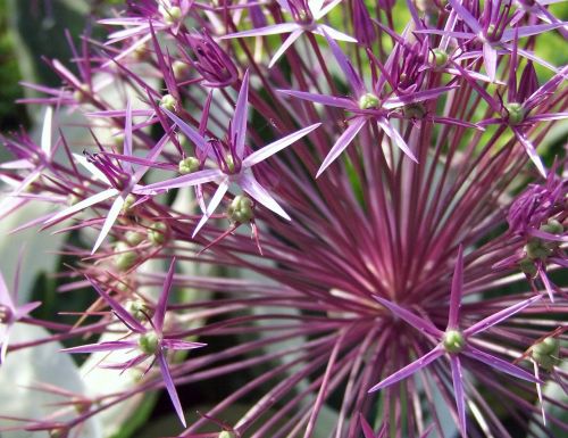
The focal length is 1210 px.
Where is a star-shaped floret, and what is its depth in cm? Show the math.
Pixel: (230, 160)
Edges: (136, 192), (318, 124)
Span in the image = sqrt((318 - 136)**2 + (192 - 124)**2) = 194 px
Real span ~ 3.4 cm
Depth = focal length * real span / span in the image = 1210 * 3.4 / 194 = 21.2 cm
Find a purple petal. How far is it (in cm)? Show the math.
Pixel: (240, 117)
Edges: (236, 155), (247, 71)
Span in the image = sqrt((247 - 236)**2 + (155 - 71)**2) = 85 px
Real span ~ 1.5 cm
Depth = focal length * real span / span in the image = 1210 * 1.5 / 85 = 21.4 cm
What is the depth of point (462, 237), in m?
0.277
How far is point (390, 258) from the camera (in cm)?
27.3
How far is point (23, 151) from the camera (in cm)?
25.3
